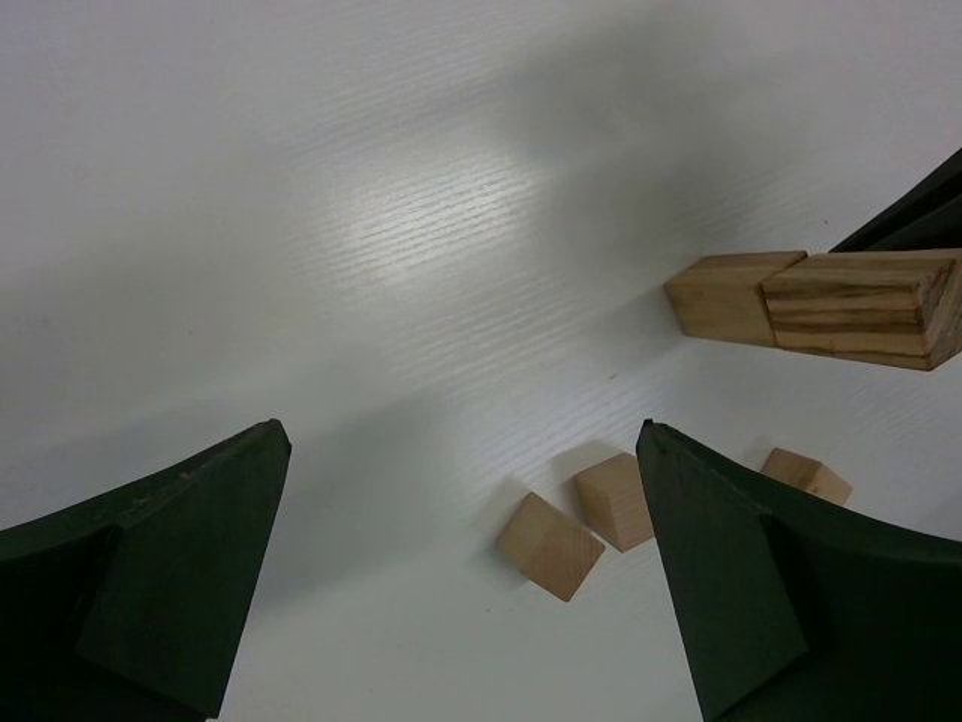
How far past the fingertips, in the pointing direction, is the cube near <786, 467>? Roughly is fine. -> Still 7 cm.
lateral offset of the cube near <786, 467> from the gripper fingers? Roughly is fine. -> Roughly 17 cm to the right for the cube near <786, 467>.
Advance the TCP 3.1 cm along its approach direction: would it remain short of the wooden brick near <552, 549>? True or false? -> false
sideways move needed to align with the wooden brick near <552, 549>? Roughly is fine. -> My estimate is 3 cm to the right.
